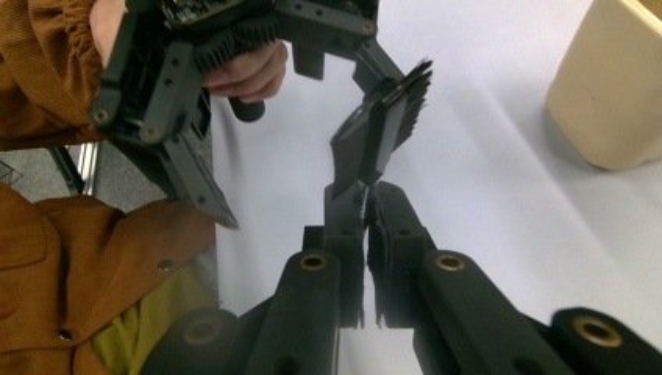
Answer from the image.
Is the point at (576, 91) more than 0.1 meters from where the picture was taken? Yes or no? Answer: yes
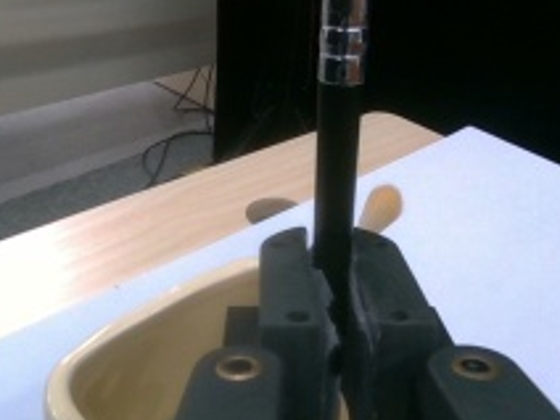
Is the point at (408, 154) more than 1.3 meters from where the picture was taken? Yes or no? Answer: no
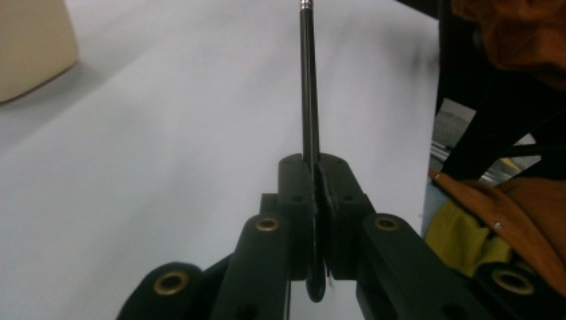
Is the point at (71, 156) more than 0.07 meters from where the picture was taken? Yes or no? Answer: yes
